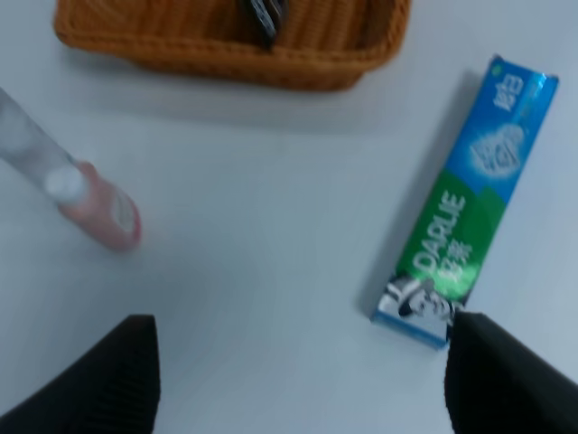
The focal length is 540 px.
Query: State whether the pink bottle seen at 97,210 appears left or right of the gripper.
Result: left
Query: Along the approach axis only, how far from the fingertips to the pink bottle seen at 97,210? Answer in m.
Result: approximately 0.259 m
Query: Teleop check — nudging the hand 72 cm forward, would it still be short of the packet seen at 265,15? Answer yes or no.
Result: no
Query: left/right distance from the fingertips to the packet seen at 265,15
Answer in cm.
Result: left by 2.0 cm
